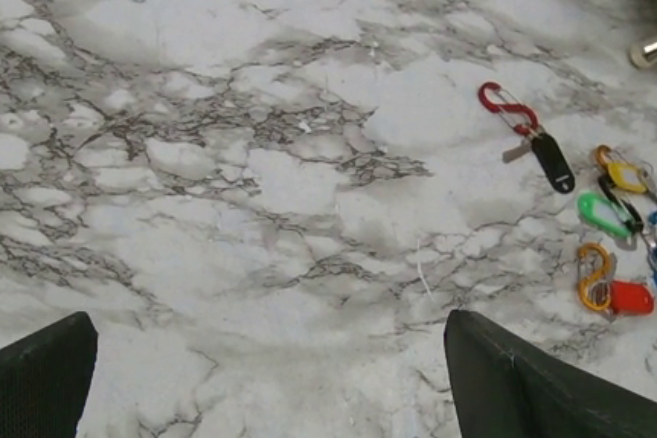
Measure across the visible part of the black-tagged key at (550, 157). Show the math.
True size ≈ 4.8 cm
Endpoints: (538, 135), (570, 192)
Apparent size = sqrt((570 - 538)^2 + (192 - 135)^2) = 65 px
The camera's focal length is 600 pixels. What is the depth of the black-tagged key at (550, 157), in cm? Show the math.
Distance from the camera = focal length * true size / apparent size = 600 * 4.8 / 65 = 44.3 cm
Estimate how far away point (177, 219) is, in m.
0.33
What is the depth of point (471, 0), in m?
0.47
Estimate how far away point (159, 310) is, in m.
0.31
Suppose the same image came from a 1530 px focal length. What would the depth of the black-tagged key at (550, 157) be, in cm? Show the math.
Distance from the camera = focal length * true size / apparent size = 1530 * 4.8 / 65 = 113.0 cm
